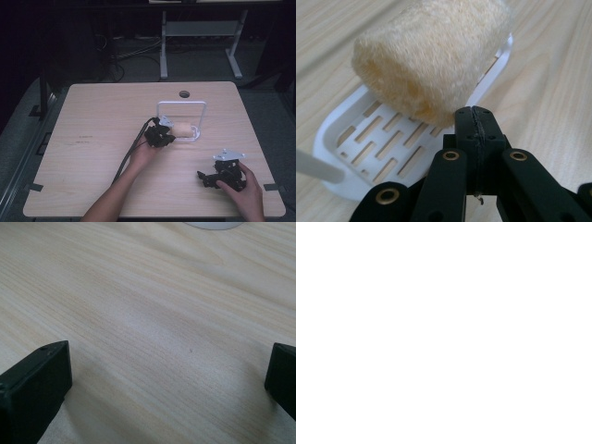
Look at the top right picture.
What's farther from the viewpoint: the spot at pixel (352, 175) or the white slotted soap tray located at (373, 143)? The white slotted soap tray located at (373, 143) lies farther out.
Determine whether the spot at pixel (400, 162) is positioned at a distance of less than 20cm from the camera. yep
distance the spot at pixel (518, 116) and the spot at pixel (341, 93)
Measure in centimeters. 13.0cm or so.
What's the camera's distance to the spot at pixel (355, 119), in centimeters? 13.5cm or so.
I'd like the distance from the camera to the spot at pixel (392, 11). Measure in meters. Roughly 0.193m.
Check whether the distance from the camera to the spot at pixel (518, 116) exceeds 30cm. nope
